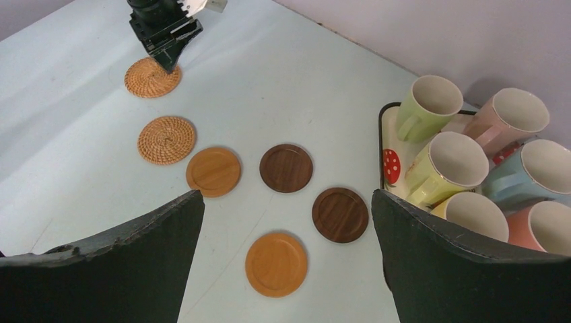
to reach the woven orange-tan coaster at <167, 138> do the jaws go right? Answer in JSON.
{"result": false}
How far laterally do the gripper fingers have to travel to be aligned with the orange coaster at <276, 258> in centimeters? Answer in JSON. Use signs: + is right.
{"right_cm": -1.6}
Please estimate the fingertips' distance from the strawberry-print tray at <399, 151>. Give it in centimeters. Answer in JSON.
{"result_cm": 42.0}
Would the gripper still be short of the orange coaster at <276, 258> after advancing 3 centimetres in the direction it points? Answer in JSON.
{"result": true}
